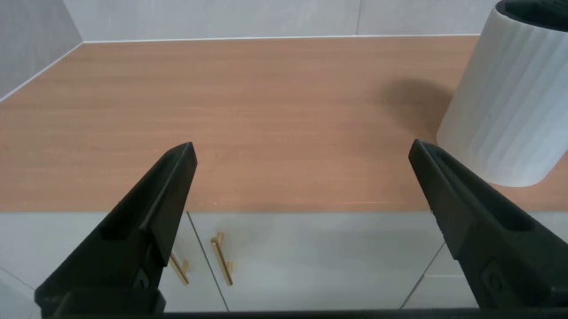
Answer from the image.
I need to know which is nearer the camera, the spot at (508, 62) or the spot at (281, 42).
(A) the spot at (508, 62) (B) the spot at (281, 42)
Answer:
(A) the spot at (508, 62)
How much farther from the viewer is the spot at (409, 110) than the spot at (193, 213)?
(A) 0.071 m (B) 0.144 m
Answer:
(B) 0.144 m
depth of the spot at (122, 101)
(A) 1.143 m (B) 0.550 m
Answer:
(B) 0.550 m
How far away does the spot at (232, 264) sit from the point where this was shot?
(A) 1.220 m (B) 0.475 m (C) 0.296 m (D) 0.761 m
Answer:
(B) 0.475 m
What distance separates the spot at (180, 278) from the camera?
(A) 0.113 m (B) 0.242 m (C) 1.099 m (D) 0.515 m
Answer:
(D) 0.515 m
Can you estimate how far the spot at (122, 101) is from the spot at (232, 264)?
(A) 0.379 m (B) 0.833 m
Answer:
(A) 0.379 m
